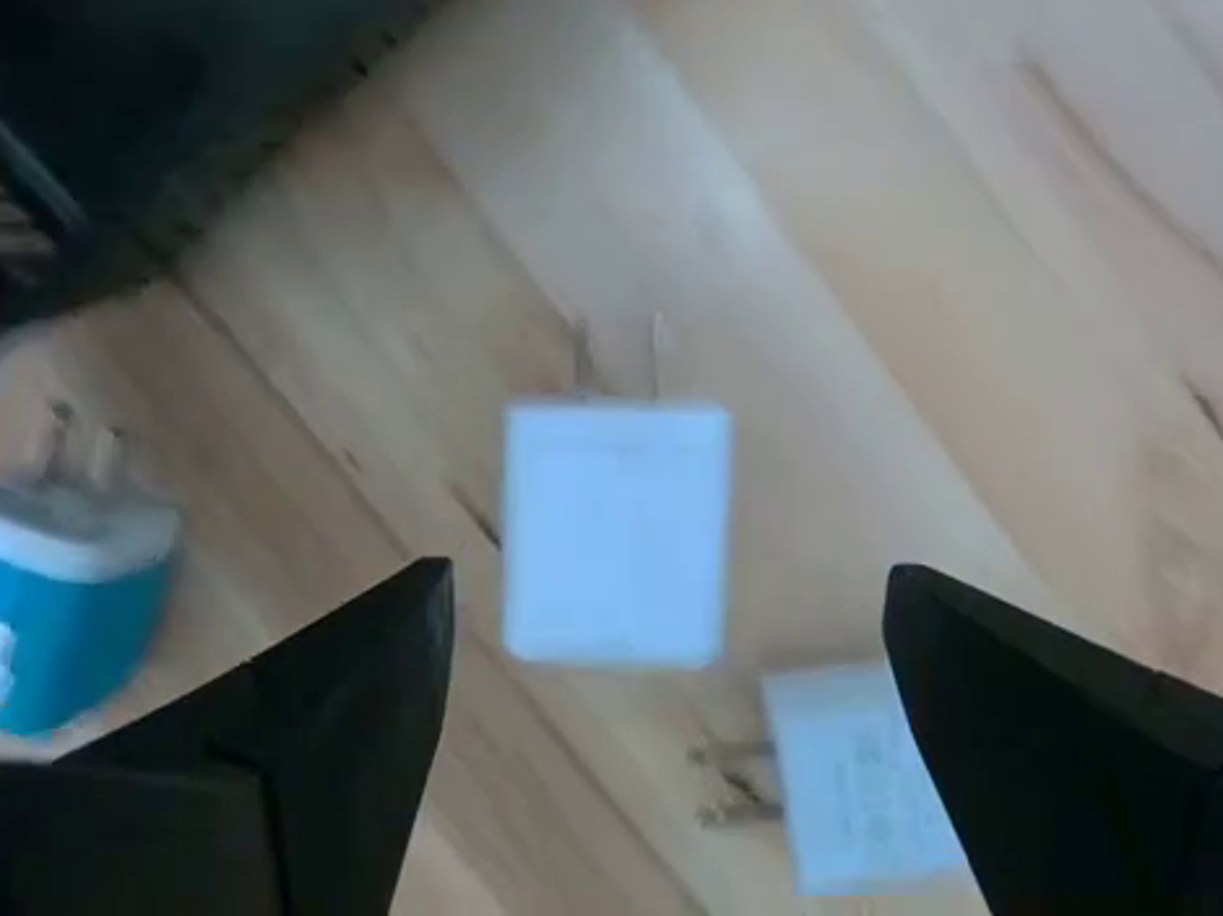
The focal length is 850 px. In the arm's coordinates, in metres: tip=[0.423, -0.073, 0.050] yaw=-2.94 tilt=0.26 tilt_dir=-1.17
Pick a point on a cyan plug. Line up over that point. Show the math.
Cyan plug: at (22, 605)
Where the gripper would land: (668, 546)
Error right in the picture ≈ -0.107 m
Error up in the picture ≈ -0.011 m
Picture right, in the arm's axes = (cos(yaw), sin(yaw)) = (cos(-2.94), sin(-2.94)) = (-0.980, -0.200)
Picture up, in the arm's axes = (-sin(yaw), cos(yaw)) = (0.200, -0.980)
Move = error right × picture right + error up × picture up = -0.107 × (-0.980, -0.200) + (-0.011) × (0.200, -0.980) = (0.103, 0.032) m
New position = tip + move = (0.423, -0.073) + (0.103, 0.032) = (0.526, -0.041) m
Distance to move = √(0.103² + 0.032²) = 0.108 m
Lined up before the move (within 0.02 m)? 0.108 ≥ 0.02, so no
